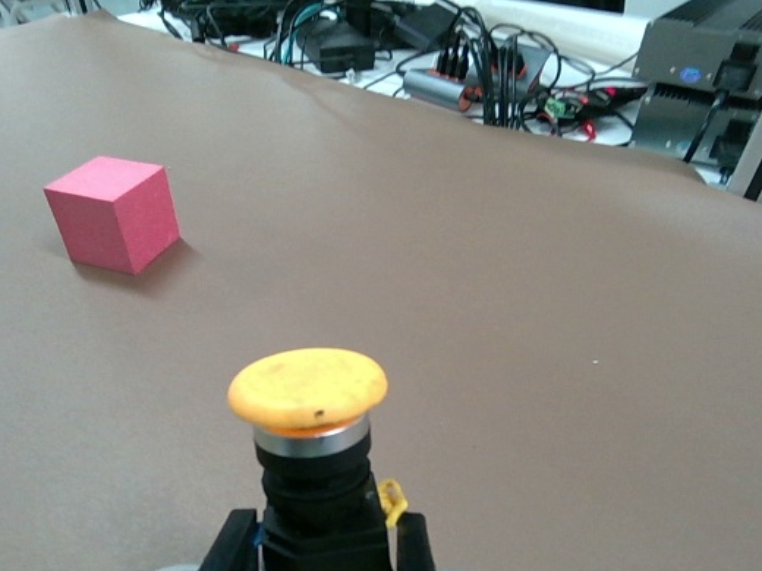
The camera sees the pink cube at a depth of 37.2 cm.
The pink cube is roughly 8.3 cm across.
